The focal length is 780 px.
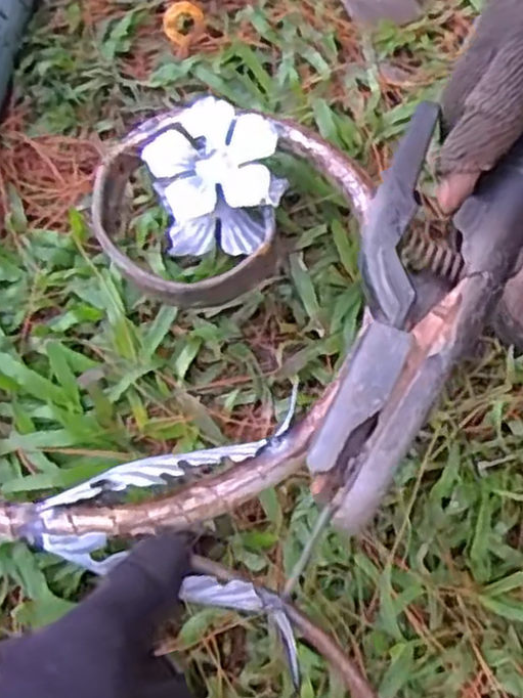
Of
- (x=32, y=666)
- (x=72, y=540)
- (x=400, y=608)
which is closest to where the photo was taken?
(x=32, y=666)

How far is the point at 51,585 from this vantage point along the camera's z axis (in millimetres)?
473

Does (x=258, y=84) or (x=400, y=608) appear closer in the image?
(x=400, y=608)

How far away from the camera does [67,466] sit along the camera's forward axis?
1.646ft

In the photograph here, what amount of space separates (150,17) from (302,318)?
0.286 metres

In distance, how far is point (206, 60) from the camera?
1.968 ft

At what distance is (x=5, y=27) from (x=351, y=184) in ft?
1.026

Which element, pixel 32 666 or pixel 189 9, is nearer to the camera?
pixel 32 666

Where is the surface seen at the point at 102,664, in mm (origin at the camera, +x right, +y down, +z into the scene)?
(-56, 113, 281)

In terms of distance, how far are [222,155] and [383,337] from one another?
20.6 centimetres

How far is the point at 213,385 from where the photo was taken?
0.521 m

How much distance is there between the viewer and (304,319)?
1.725 feet

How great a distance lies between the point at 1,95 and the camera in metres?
0.596

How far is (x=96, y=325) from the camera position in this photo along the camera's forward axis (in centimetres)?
53.9

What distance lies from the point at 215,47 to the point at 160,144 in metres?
0.194

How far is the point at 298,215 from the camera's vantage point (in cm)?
55.1

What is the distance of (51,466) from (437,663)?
0.258m

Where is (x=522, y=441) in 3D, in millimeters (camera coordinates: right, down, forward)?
(166, 59, 481)

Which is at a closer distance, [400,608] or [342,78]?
[400,608]

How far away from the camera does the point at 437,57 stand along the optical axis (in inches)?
24.07

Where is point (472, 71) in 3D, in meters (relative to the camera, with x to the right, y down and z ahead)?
(0.092, -0.121, 0.334)

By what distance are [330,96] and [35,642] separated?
0.448 meters

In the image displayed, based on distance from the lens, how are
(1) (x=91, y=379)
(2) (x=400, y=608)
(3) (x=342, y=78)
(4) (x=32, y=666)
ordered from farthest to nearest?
1. (3) (x=342, y=78)
2. (1) (x=91, y=379)
3. (2) (x=400, y=608)
4. (4) (x=32, y=666)
